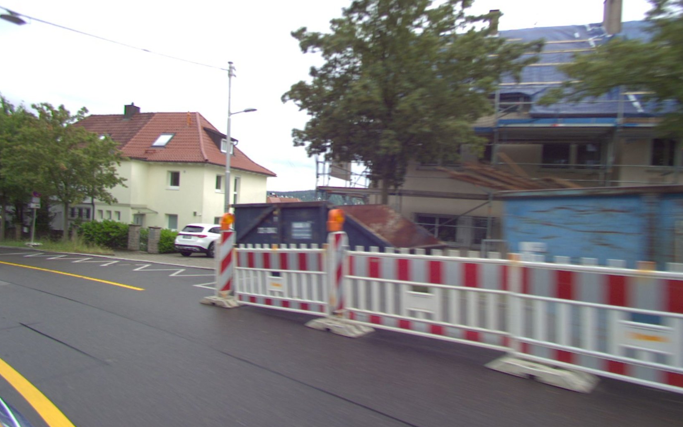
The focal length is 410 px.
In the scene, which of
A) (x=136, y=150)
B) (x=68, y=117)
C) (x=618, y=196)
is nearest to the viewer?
(x=618, y=196)

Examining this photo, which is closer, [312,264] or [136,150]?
[312,264]

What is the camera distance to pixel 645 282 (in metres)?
3.29

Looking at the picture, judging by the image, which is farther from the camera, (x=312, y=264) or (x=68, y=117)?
(x=68, y=117)

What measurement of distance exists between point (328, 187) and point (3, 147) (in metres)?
18.3

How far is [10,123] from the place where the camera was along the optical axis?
74.4ft

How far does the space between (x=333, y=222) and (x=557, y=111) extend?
29.5 feet

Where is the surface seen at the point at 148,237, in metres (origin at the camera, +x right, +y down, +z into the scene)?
(-10.75, 1.28, 23.03)

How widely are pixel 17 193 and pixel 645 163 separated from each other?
2982cm

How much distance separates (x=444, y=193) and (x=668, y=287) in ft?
35.4

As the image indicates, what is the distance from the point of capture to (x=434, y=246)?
763 centimetres

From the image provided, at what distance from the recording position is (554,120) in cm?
1142

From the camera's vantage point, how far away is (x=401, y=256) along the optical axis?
185 inches

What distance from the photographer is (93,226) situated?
2490 centimetres

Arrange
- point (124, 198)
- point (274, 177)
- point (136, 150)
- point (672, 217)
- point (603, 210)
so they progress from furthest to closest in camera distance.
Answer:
point (274, 177) > point (136, 150) > point (124, 198) > point (603, 210) > point (672, 217)

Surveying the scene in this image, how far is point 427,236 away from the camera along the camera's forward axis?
7728 millimetres

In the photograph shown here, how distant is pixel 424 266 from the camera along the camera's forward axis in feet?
15.1

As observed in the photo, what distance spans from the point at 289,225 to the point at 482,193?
28.7ft

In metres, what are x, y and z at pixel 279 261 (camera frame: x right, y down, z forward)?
(-0.93, 0.70, 6.19)

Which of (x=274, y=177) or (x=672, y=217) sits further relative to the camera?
(x=274, y=177)

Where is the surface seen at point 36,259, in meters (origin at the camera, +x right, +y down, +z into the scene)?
(-11.28, 1.66, 15.27)

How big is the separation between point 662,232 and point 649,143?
11236 millimetres

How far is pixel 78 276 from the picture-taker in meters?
10.8
